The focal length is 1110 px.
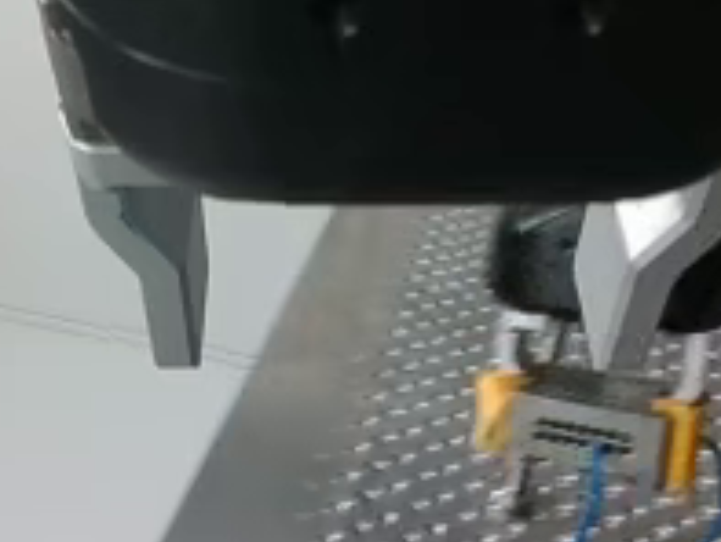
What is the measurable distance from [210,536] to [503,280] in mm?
177

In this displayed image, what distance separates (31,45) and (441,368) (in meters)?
1.160

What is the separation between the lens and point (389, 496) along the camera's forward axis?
46.8 cm

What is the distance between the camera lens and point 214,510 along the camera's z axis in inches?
17.61

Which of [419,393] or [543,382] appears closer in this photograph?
[543,382]

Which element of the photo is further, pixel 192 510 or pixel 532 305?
pixel 192 510

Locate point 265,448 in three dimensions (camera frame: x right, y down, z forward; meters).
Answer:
(-0.042, 0.078, 0.485)

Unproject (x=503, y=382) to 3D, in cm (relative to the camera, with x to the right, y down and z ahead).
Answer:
(4.3, 3.4, 34.2)

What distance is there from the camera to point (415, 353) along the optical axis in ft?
1.865

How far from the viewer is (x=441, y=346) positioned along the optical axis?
0.576 metres

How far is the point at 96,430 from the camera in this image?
1.580 meters

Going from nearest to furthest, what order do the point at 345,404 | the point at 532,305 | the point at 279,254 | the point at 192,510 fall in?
the point at 532,305 < the point at 192,510 < the point at 345,404 < the point at 279,254

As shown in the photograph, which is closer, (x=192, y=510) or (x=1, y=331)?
(x=192, y=510)

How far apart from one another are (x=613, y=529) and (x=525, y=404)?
0.525 ft

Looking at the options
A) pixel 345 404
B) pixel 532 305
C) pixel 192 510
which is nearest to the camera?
pixel 532 305

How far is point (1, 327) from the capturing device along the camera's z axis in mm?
1771

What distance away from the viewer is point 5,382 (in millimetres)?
1646

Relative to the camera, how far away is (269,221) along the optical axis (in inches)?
65.56

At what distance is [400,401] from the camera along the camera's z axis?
52.8cm

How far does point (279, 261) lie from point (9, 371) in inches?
17.49

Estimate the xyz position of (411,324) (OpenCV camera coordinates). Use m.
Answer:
(0.027, 0.028, 0.591)

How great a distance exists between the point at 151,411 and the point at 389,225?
1031 millimetres

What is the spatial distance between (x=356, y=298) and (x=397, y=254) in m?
0.061
